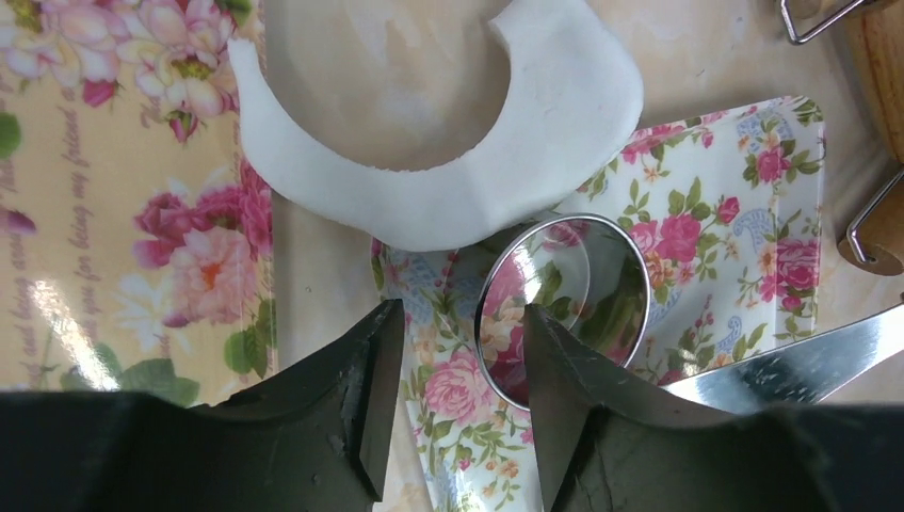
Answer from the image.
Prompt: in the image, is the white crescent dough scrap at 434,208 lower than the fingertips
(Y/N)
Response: N

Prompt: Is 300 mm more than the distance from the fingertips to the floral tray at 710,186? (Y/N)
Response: Y

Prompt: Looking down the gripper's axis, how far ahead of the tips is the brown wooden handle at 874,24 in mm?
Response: about 120 mm

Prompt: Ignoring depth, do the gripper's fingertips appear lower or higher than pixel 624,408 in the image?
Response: higher

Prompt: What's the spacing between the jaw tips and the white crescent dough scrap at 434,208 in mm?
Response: about 35 mm

